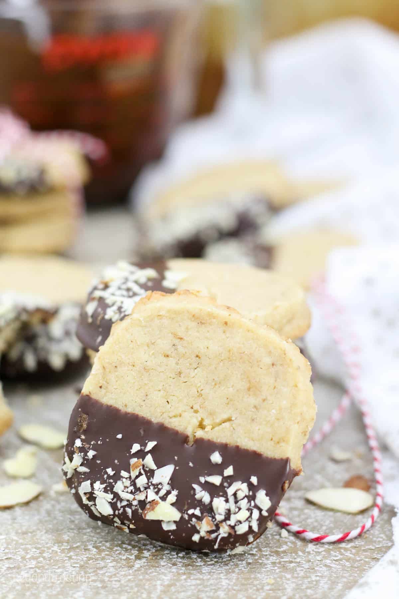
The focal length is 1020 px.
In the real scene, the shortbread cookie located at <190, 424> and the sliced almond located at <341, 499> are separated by 5.1 centimetres, point to point.
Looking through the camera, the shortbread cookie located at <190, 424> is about 23.3 centimetres away.
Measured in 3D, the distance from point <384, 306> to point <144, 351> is 10.2 centimetres.
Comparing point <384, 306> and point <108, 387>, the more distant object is point <384, 306>.
